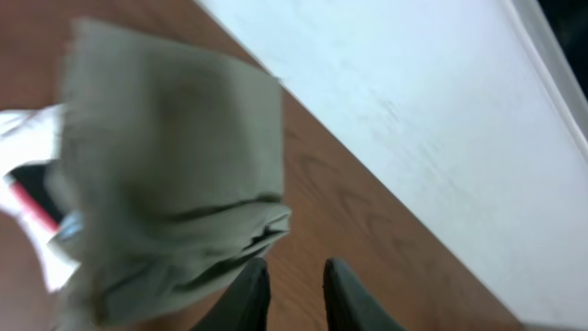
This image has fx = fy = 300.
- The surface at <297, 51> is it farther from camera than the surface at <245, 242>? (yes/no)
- yes
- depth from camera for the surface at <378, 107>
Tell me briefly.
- Roughly 55.4 cm.
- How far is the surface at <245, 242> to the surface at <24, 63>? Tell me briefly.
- Roughly 32.4 cm.
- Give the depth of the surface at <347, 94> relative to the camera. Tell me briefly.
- About 55.8 cm.
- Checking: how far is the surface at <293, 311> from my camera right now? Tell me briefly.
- About 49.3 cm.
